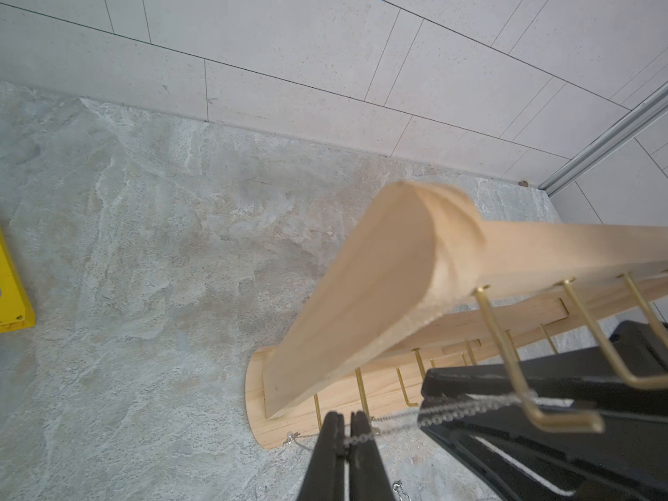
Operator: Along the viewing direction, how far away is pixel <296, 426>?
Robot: 10.4 inches
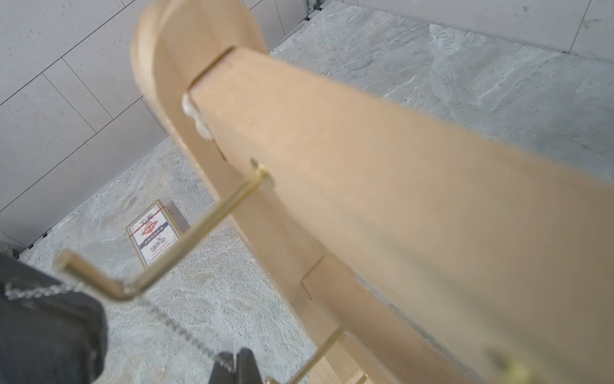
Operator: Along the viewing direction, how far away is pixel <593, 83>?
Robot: 15.0 inches
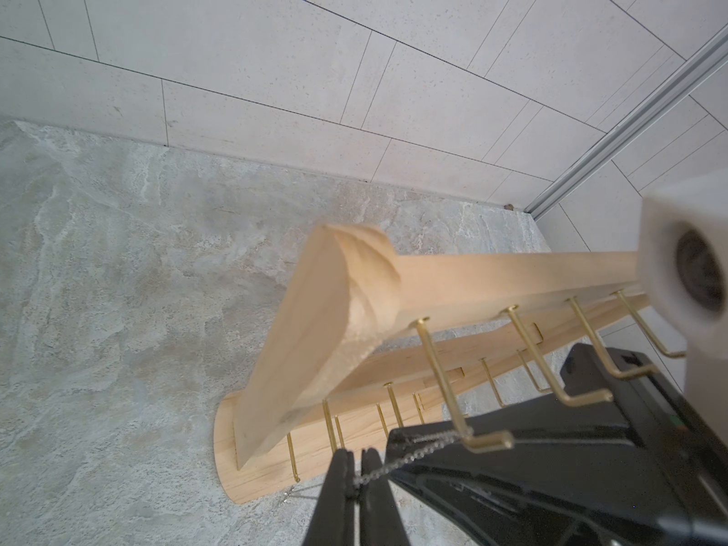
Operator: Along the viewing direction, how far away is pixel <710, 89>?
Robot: 20.5 inches
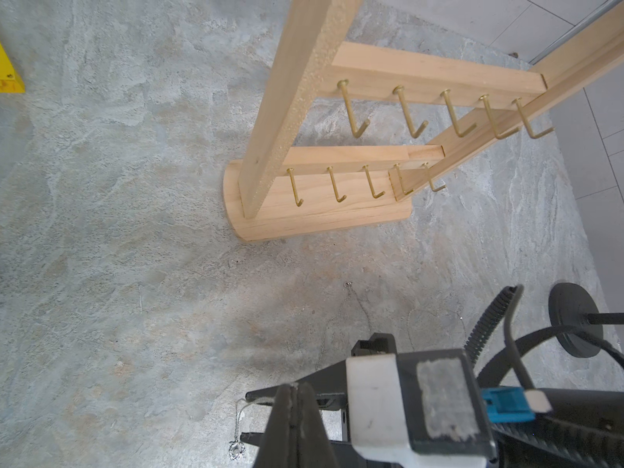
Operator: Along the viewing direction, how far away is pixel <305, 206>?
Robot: 11.5 inches
